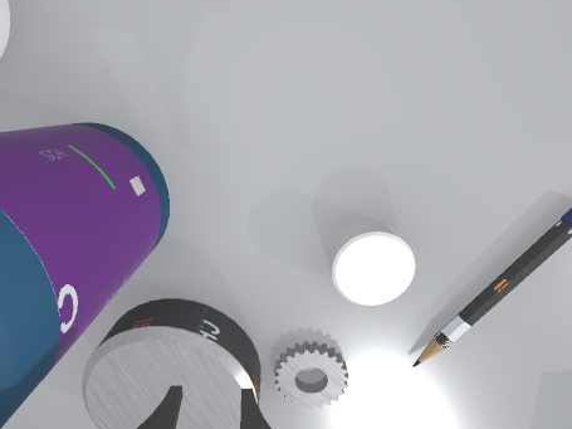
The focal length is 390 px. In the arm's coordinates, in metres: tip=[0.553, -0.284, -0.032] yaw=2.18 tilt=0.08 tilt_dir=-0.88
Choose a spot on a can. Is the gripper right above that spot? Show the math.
Can: at (166, 359)
Where the gripper would land: (234, 299)
Gap right in the image ≈ -0.025 m
Gap up in the image ≈ -0.013 m
Image right, in the arm's axes = (cos(yaw), sin(yaw)) = (cos(2.18), sin(2.18)) = (-0.572, 0.820)
Image up, in the arm's axes = (-sin(yaw), cos(yaw)) = (-0.820, -0.572)
Move = gap right × image right + gap up × image up = -0.025 × (-0.572, 0.820) + (-0.013) × (-0.820, -0.572) = (0.025, -0.013) m
Target = tip + move = (0.553, -0.284) + (0.025, -0.013) = (0.578, -0.297) m
Length of the move = √(0.025² + (-0.013)²) = 0.028 m
Lined up (within 0.02 m)? 0.028 ≥ 0.02, so no
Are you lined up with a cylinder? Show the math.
Cylinder: at (370, 262)
Where the gripper would land: (234, 299)
Gap right in the image ≈ 0.058 m
Gap up in the image ≈ 0.032 m
Image right, in the arm's axes = (cos(yaw), sin(yaw)) = (cos(2.18), sin(2.18)) = (-0.572, 0.820)
Image up, in the arm's axes = (-sin(yaw), cos(yaw)) = (-0.820, -0.572)
Move = gap right × image right + gap up × image up = 0.058 × (-0.572, 0.820) + 0.032 × (-0.820, -0.572) = (-0.059, 0.029) m
Target = tip + move = (0.553, -0.284) + (-0.059, 0.029) = (0.494, -0.255) m
Length of the move = √((-0.059)² + 0.029²) = 0.066 m
Lined up (within 0.02 m)? 0.066 ≥ 0.02, so no
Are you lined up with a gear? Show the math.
Gear: at (316, 389)
Where the gripper would land: (234, 299)
Gap right in the image ≈ 0.044 m
Gap up in the image ≈ -0.048 m
Image right, in the arm's axes = (cos(yaw), sin(yaw)) = (cos(2.18), sin(2.18)) = (-0.572, 0.820)
Image up, in the arm's axes = (-sin(yaw), cos(yaw)) = (-0.820, -0.572)
Move = gap right × image right + gap up × image up = 0.044 × (-0.572, 0.820) + (-0.048) × (-0.820, -0.572) = (0.014, 0.064) m
Target = tip + move = (0.553, -0.284) + (0.014, 0.064) = (0.567, -0.220) m
Length of the move = √(0.014² + 0.064²) = 0.066 m
Lined up (within 0.02 m)? 0.066 ≥ 0.02, so no
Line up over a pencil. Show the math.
Pencil: at (511, 277)
Where the gripper would land: (234, 299)
Gap right in the image ≈ 0.121 m
Gap up in the image ≈ 0.023 m
Image right, in the arm's axes = (cos(yaw), sin(yaw)) = (cos(2.18), sin(2.18)) = (-0.572, 0.820)
Image up, in the arm's axes = (-sin(yaw), cos(yaw)) = (-0.820, -0.572)
Move = gap right × image right + gap up × image up = 0.121 × (-0.572, 0.820) + 0.023 × (-0.820, -0.572) = (-0.088, 0.086) m
Target = tip + move = (0.553, -0.284) + (-0.088, 0.086) = (0.465, -0.198) m
Length of the move = √((-0.088)² + 0.086²) = 0.123 m
Lined up before the move (within 0.02 m)? 0.123 ≥ 0.02, so no
